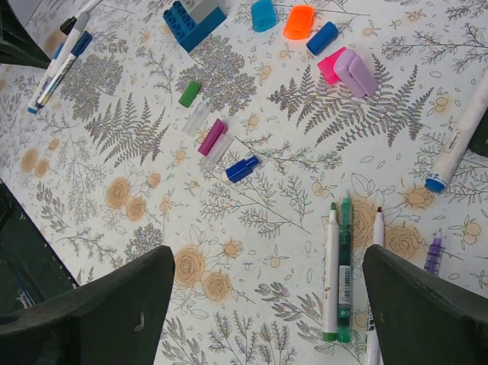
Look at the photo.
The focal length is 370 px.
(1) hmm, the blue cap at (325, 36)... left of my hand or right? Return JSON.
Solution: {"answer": "right"}
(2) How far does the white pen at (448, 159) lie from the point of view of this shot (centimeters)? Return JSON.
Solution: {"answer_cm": 27.5}
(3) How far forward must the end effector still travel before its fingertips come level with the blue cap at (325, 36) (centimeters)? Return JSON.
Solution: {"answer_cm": 27.7}
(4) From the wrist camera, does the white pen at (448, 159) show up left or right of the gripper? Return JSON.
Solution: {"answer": "right"}
